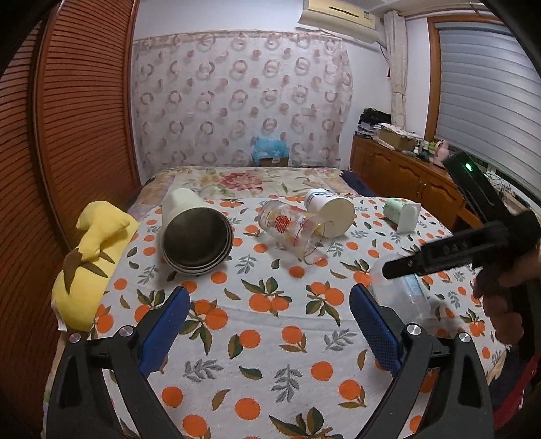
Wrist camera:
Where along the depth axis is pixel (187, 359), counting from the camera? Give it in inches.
6.3 in
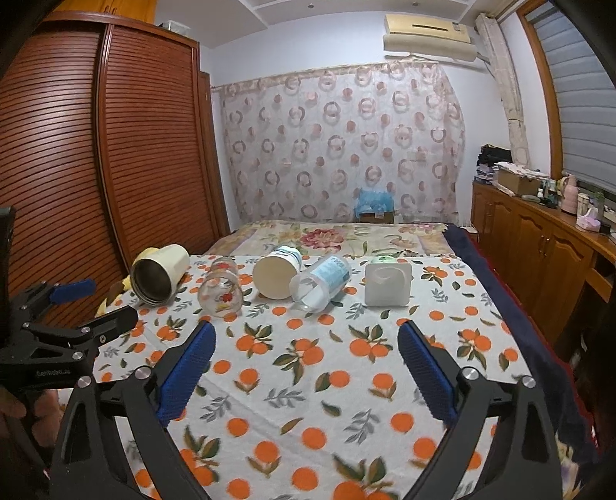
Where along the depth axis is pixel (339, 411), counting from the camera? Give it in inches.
7.1 in
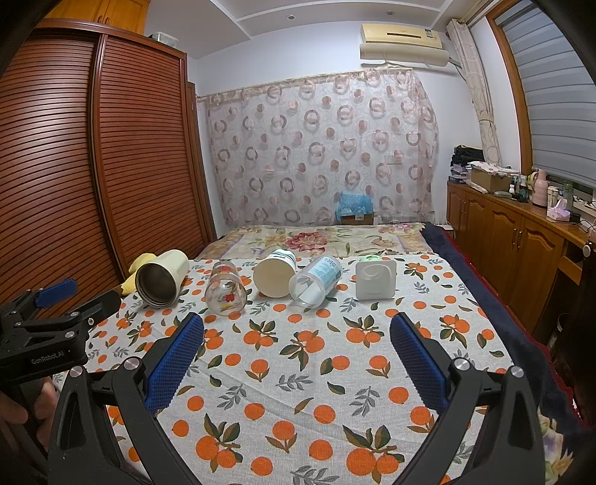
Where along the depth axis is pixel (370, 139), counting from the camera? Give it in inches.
74.5 in
